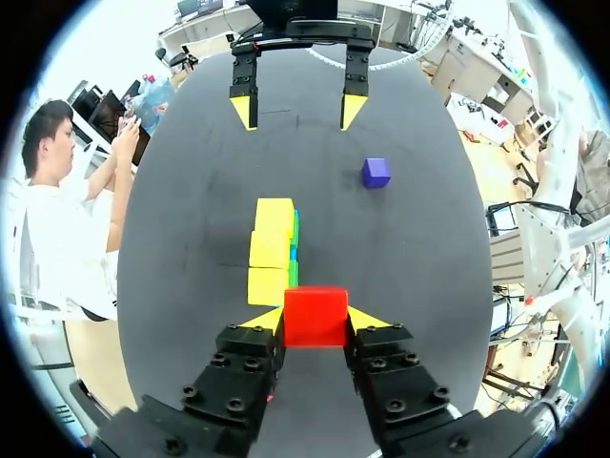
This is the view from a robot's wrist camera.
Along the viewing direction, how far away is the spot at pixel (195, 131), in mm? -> Approximately 303 millimetres.
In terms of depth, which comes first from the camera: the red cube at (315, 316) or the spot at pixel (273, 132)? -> The red cube at (315, 316) sits closer.
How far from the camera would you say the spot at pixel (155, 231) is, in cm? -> The camera is 25.5 centimetres from the spot at pixel (155, 231).
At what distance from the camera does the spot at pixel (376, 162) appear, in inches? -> It's roughly 9.8 inches from the lens.
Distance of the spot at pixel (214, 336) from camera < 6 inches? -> no
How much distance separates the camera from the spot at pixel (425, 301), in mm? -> It's about 235 millimetres away.
